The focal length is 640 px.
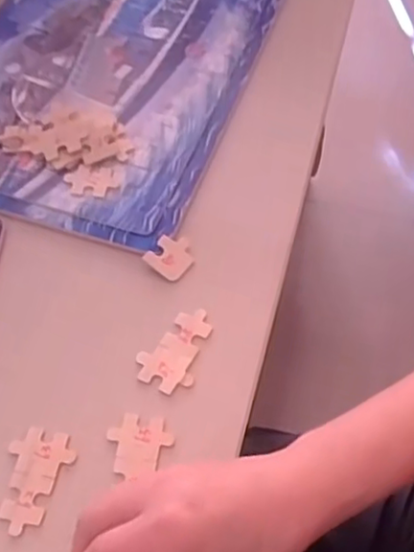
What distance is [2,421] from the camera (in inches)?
15.07

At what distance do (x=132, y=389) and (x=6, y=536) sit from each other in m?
0.109

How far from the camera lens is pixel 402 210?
1141 mm

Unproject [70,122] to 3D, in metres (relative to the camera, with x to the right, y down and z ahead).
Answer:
(-0.097, -0.107, 0.493)

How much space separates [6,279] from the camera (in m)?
0.438

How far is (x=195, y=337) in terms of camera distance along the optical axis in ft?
1.346

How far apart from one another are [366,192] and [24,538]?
0.938 metres

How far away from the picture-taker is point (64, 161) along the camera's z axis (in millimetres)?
480

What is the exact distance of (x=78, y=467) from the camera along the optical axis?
14.48 inches

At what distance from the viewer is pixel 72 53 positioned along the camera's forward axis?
0.549m

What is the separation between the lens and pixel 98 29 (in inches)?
22.16

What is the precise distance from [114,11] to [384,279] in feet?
2.710

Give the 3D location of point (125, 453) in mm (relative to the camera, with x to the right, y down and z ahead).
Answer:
(-48, 105, 370)

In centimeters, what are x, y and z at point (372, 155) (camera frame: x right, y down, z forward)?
(29.7, -20.9, 115.9)

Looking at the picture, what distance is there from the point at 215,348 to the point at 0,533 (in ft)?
0.540

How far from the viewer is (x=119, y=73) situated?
1.760 ft

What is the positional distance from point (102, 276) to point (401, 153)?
884mm

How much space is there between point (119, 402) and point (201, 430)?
0.175 ft

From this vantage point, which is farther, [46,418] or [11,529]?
[46,418]

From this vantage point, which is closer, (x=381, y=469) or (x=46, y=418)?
(x=381, y=469)

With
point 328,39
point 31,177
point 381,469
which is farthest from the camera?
point 328,39

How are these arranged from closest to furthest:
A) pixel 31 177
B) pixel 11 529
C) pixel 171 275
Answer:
pixel 11 529, pixel 171 275, pixel 31 177
